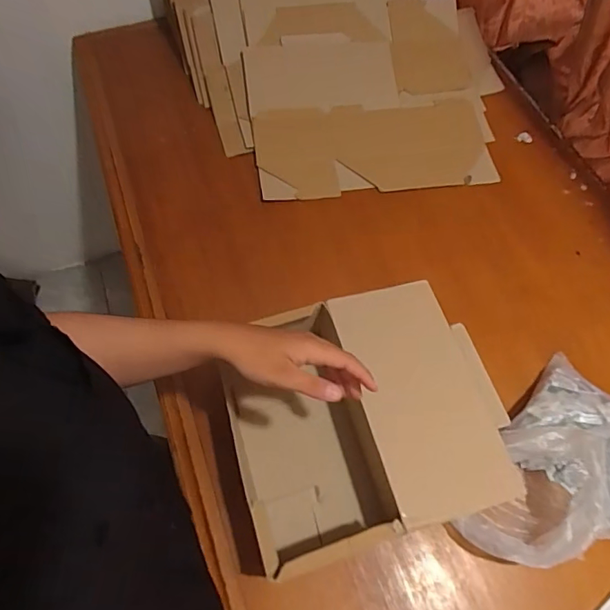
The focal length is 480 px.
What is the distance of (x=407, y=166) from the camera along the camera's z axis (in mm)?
814

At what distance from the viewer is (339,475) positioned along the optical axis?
59.1cm

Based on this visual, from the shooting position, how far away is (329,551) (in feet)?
1.525

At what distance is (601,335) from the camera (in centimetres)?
67.7

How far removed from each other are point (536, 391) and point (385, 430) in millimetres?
223

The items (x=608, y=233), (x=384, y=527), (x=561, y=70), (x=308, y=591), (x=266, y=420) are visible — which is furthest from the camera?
(x=561, y=70)

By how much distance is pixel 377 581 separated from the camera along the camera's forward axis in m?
0.538

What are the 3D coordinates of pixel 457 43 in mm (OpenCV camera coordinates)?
(291, -498, 919)

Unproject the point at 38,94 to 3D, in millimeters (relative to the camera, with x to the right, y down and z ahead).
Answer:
(-594, -471, 1077)

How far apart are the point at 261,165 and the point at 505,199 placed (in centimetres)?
40.5

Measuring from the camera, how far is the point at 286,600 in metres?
0.534

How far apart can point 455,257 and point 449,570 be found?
1.388ft

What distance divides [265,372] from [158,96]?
29.13 inches

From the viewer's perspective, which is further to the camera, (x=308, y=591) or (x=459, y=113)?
(x=459, y=113)

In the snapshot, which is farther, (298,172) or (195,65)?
(195,65)

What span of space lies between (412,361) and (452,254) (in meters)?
0.242

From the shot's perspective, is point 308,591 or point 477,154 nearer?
point 308,591

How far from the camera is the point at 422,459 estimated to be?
514mm

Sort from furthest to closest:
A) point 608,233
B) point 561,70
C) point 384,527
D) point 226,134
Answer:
point 561,70 > point 226,134 > point 608,233 > point 384,527

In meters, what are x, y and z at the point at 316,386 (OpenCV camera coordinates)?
(0.010, 0.071, 0.419)

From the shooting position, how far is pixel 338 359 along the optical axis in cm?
43.6

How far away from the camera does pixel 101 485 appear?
39.3 centimetres

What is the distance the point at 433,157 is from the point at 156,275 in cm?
50.5
